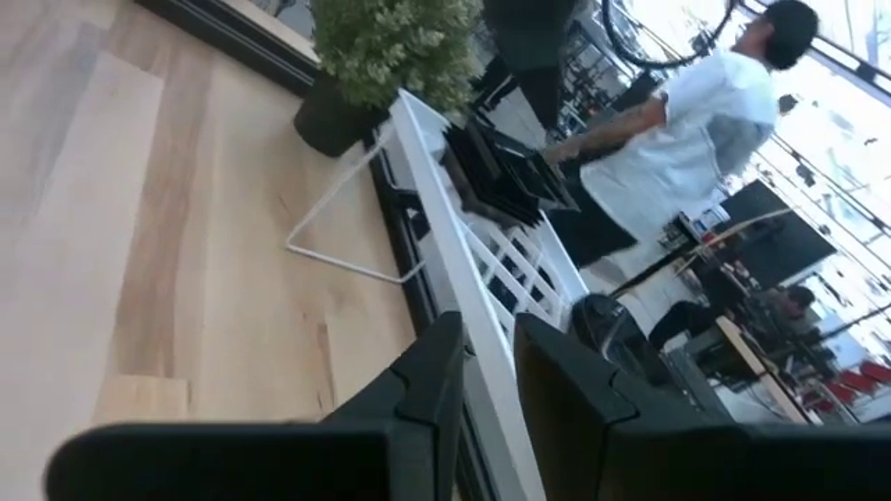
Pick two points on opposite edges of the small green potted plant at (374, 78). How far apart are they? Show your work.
True size ≈ 14.8 cm
Endpoints: (318, 78), (468, 78)
Size in pixels = 468 − 318 = 150 px
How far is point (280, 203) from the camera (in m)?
0.376
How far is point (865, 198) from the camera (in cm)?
347.5
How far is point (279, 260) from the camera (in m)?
0.332
